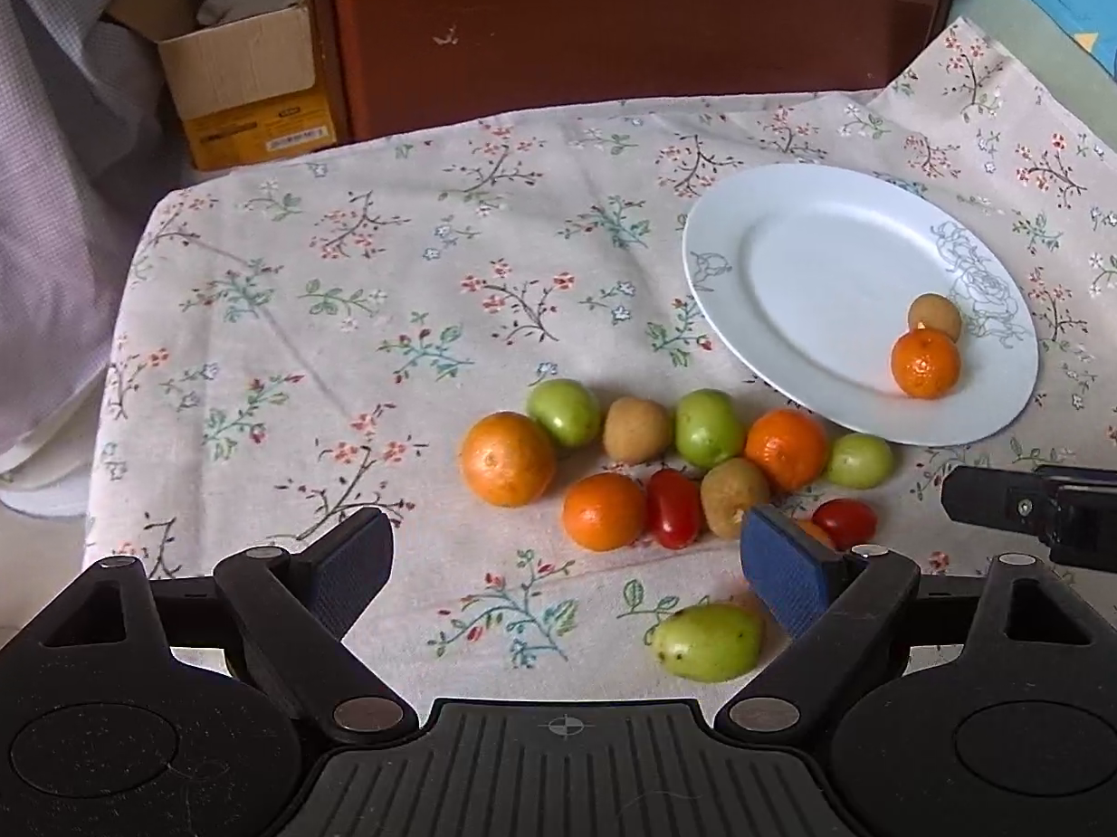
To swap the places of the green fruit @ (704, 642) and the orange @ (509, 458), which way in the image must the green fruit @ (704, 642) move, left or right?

left

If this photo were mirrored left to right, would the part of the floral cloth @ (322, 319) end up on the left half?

no

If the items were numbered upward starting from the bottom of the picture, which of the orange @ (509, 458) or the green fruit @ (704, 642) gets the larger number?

the orange

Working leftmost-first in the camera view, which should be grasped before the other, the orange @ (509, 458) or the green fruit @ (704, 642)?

the orange

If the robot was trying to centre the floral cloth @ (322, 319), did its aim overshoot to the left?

no

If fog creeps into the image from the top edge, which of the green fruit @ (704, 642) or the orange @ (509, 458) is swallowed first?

the orange

